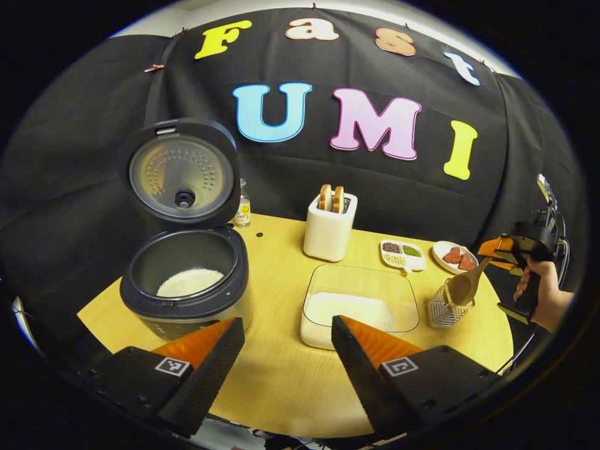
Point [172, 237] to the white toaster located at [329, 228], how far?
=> 37.8 cm
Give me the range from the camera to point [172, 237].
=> 35.2 cm
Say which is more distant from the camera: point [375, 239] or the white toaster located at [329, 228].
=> Point [375, 239]
